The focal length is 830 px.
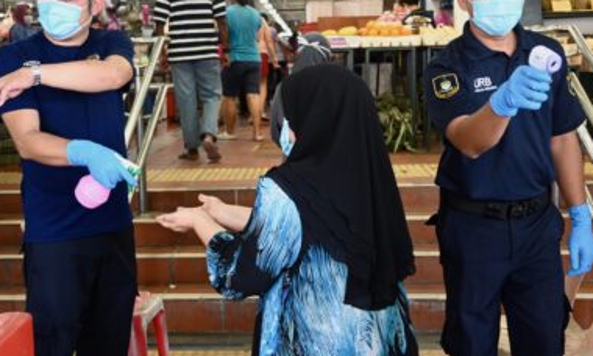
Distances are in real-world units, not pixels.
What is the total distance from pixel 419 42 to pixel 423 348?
11.8ft

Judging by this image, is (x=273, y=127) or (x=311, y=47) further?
(x=311, y=47)

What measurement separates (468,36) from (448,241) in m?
0.66

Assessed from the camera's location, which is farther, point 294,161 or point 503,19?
point 503,19

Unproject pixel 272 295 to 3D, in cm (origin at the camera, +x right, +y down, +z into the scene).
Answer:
(-6, 28, 195)

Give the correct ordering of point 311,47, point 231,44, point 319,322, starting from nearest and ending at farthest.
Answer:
point 319,322
point 311,47
point 231,44

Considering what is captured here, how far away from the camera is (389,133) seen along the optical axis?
24.0 feet

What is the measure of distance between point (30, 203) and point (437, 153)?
4.89 metres

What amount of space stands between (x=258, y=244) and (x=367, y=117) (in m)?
0.38

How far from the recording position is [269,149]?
7.66 meters

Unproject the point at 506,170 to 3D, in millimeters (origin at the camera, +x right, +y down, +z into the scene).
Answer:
(639, -21, 2530)

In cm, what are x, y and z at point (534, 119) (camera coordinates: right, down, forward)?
(73, -18, 256)

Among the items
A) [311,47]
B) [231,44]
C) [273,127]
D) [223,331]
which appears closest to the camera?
[273,127]

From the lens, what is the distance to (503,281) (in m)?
2.58

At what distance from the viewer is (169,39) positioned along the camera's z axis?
6.45 m

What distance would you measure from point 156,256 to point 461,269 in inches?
104

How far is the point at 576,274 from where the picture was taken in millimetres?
2857

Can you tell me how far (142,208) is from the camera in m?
5.19

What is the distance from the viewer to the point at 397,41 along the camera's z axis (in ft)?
23.7

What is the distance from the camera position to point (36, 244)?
2698 mm

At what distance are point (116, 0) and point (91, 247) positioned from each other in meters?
8.28

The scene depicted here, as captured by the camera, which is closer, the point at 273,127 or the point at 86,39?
the point at 273,127

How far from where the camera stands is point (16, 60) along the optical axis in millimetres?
2695
